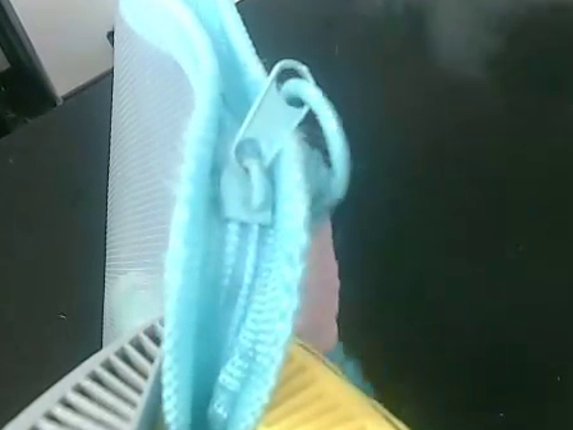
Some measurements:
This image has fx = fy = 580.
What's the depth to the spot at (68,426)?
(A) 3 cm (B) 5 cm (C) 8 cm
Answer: (C)
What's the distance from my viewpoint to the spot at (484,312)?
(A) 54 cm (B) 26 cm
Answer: (B)
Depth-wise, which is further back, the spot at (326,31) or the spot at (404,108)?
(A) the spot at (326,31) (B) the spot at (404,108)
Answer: (A)
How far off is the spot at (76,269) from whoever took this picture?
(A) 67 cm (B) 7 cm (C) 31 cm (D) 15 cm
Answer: (C)
